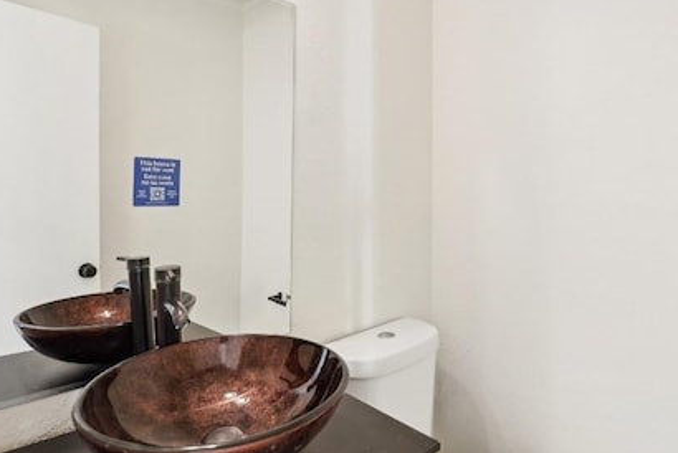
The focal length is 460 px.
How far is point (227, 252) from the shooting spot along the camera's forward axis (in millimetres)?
1229

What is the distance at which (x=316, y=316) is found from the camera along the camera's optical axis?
1.40 m

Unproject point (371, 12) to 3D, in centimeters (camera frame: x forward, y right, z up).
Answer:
(143, 11, 69)

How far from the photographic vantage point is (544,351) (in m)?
1.41

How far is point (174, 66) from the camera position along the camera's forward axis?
3.63 ft

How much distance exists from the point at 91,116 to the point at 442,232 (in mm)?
1132

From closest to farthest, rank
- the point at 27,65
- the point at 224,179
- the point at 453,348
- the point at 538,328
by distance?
1. the point at 27,65
2. the point at 224,179
3. the point at 538,328
4. the point at 453,348

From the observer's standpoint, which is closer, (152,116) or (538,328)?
(152,116)

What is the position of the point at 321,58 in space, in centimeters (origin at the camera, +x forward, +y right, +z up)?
(134, -4, 49)

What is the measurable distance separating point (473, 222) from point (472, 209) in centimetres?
5

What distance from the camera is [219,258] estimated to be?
122cm

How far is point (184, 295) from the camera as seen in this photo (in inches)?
45.0

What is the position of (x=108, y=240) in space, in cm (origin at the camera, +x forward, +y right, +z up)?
(105, -47, -2)

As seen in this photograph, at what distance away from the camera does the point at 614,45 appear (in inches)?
46.4

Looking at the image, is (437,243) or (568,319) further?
(437,243)

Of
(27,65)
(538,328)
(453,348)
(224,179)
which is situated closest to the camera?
(27,65)

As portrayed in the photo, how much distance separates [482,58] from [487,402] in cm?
117

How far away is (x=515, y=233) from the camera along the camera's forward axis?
1.45m

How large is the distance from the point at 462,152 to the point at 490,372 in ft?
2.48

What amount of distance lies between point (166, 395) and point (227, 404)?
0.11 m

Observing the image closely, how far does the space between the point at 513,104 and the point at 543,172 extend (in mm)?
244

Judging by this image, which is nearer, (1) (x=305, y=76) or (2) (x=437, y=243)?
(1) (x=305, y=76)

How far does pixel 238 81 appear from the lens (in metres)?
1.21
